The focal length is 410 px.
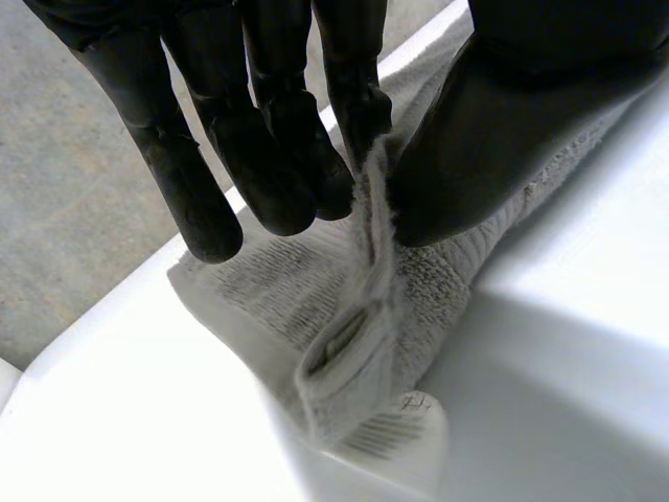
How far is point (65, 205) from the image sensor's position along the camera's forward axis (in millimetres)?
540

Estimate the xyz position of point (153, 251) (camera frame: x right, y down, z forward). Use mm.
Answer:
(-265, -4, 595)

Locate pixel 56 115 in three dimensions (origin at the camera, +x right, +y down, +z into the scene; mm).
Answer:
(-354, -177, 517)

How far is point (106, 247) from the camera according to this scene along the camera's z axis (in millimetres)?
571

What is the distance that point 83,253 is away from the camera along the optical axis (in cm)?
56.0

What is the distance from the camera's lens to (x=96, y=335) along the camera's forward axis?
476 mm

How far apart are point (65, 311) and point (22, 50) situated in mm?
332

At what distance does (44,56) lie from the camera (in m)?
0.50

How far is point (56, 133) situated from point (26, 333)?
270 millimetres

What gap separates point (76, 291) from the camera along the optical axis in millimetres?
565

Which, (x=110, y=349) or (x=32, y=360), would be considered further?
(x=32, y=360)

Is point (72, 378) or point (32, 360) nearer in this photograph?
point (72, 378)

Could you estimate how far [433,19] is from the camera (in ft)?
2.32

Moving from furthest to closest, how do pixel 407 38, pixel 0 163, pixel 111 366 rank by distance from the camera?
pixel 407 38 > pixel 0 163 > pixel 111 366

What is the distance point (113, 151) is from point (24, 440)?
35.9 cm

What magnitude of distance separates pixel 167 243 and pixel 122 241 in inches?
2.34

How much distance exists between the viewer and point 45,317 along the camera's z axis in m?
0.56
